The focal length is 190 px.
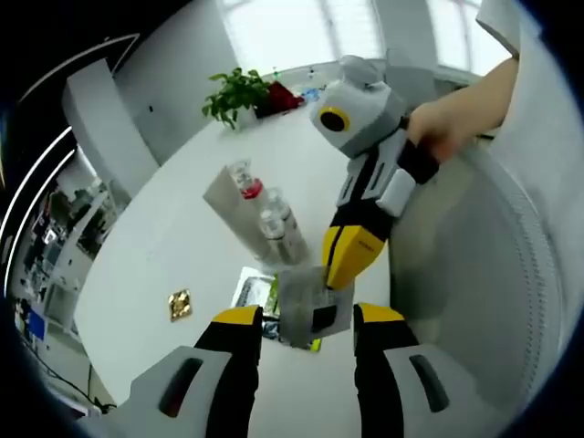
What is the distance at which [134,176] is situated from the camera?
202.7 cm

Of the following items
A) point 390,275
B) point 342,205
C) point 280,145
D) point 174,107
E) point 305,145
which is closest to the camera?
point 342,205

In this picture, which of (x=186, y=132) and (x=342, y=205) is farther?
(x=186, y=132)

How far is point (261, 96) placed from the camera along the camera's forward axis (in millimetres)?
852

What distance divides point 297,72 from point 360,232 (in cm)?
240.6

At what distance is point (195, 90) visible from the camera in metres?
2.021

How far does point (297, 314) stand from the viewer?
0.127 m

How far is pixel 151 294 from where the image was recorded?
1.152 ft

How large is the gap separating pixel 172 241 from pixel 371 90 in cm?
55.3

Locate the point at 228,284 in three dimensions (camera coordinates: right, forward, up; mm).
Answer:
(-127, 333, -125)

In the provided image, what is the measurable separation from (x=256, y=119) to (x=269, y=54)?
1.515 meters

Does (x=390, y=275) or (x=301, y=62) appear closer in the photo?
(x=390, y=275)

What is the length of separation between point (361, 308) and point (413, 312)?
20.4cm

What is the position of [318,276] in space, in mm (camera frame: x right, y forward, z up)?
(16, 135, -43)

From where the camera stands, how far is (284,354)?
229mm

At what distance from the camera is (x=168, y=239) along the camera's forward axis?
470 mm

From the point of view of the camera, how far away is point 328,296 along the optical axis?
5.37 inches
